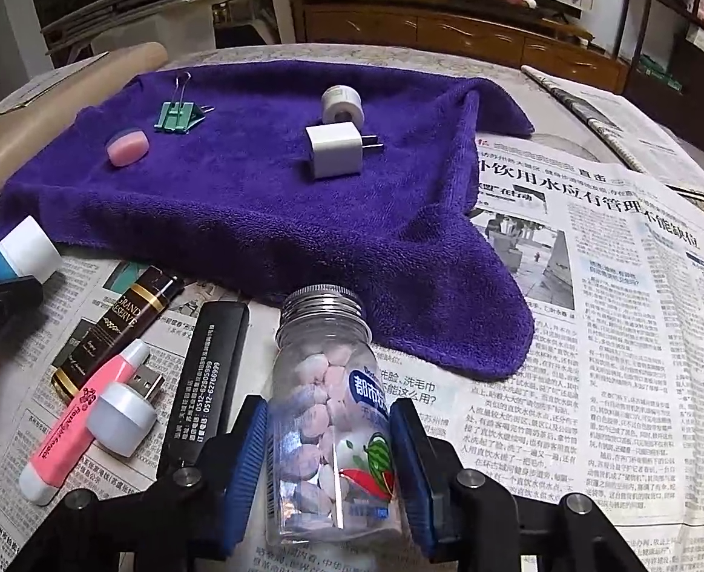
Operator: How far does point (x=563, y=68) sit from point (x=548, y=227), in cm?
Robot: Roughly 199 cm.
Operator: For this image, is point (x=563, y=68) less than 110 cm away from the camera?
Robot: no
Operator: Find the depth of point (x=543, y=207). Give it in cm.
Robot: About 21 cm.
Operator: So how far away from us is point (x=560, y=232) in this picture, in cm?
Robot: It's 19 cm away.
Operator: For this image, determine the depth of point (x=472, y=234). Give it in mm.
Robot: 133 mm.
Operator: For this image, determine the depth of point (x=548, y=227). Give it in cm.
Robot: Close to 20 cm.
